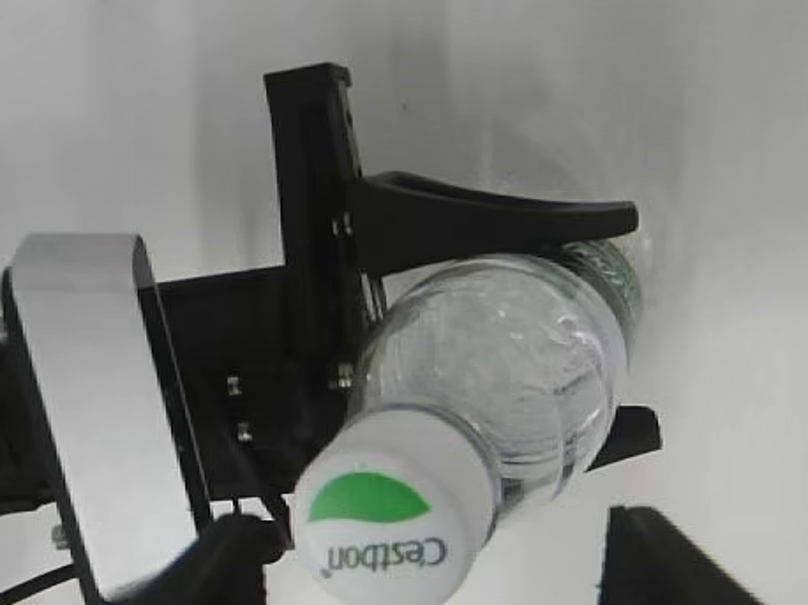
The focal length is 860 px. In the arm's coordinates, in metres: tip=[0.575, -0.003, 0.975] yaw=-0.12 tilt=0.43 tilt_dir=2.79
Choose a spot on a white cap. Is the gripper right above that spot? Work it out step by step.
White cap: at (394, 507)
Going straight down, the gripper lands at: (486, 508)
Offset right in the picture ~ -0.013 m
Offset up in the picture ~ 0.001 m
Picture right, in the arm's axes = (cos(yaw), sin(yaw)) = (cos(-0.12), sin(-0.12)) = (0.993, -0.120)
Picture up, in the arm's axes = (-sin(yaw), cos(yaw)) = (0.120, 0.993)
Move = offset right * picture right + offset up * picture up = -0.013 * (0.993, -0.120) + 0.001 * (0.120, 0.993) = (-0.013, 0.003) m
Goal = tip + move = (0.575, -0.003) + (-0.013, 0.003) = (0.562, 0.000) m
Length of the move = sqrt((-0.013)**2 + 0.003**2) = 0.013 m
Lined up (within 0.02 m)? 0.013 < 0.02, so yes
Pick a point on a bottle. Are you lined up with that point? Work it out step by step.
Bottle: at (484, 380)
Going straight down, the gripper lands at: (486, 508)
Offset right in the picture ~ -0.018 m
Offset up in the picture ~ 0.005 m
Picture right, in the arm's axes = (cos(yaw), sin(yaw)) = (cos(-0.12), sin(-0.12)) = (0.993, -0.120)
Picture up, in the arm's axes = (-sin(yaw), cos(yaw)) = (0.120, 0.993)
Move = offset right * picture right + offset up * picture up = -0.018 * (0.993, -0.120) + 0.005 * (0.120, 0.993) = (-0.017, 0.007) m
Goal = tip + move = (0.575, -0.003) + (-0.017, 0.007) = (0.558, 0.004) m
Length of the move = sqrt((-0.017)**2 + 0.007**2) = 0.018 m
Lined up (within 0.02 m)? 0.018 < 0.02, so yes
